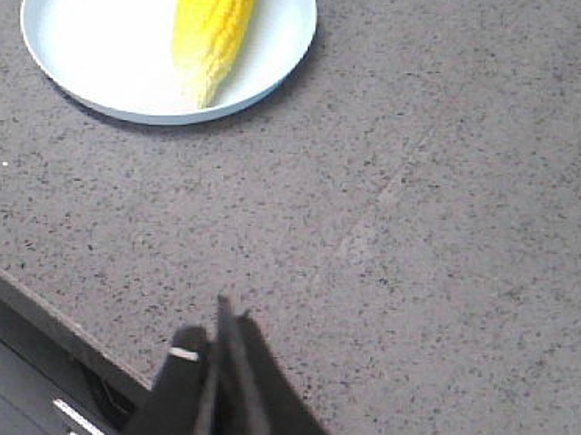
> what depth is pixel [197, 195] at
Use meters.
0.416
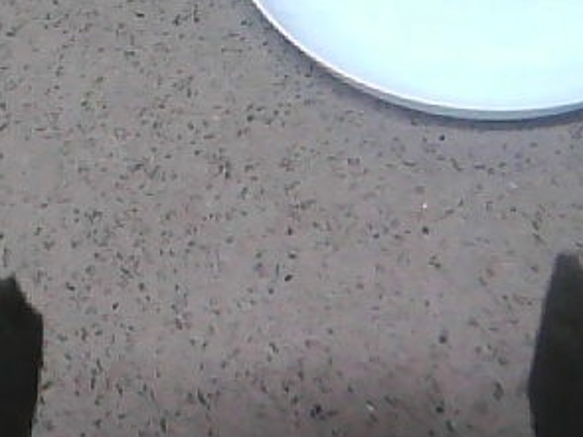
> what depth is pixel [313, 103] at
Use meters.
0.315
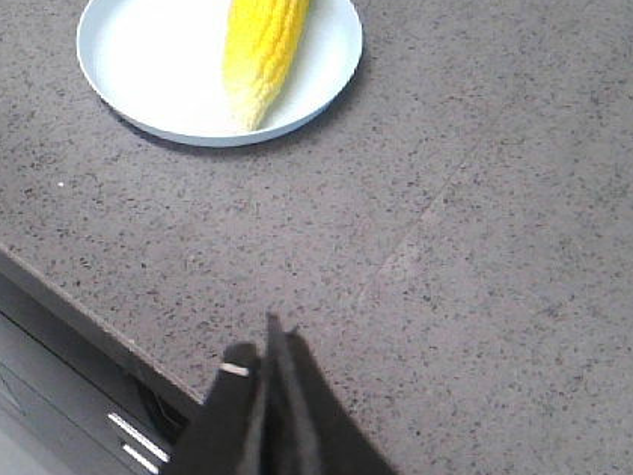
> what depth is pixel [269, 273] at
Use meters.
0.397
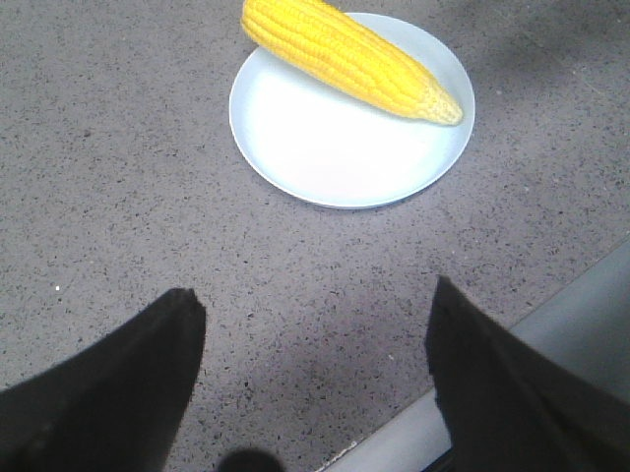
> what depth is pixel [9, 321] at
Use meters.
0.316
